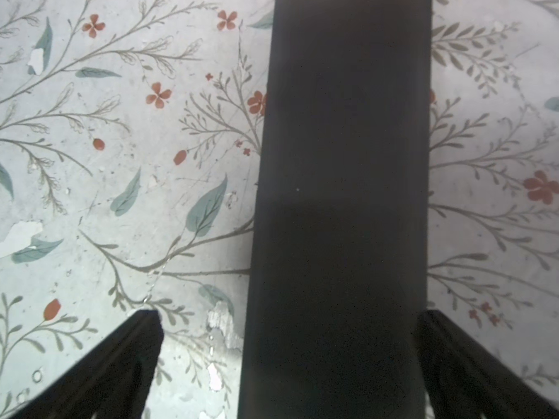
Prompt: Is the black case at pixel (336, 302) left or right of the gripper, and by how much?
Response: right: 2.0 centimeters

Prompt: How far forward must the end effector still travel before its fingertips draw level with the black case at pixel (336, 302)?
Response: around 2.0 centimeters

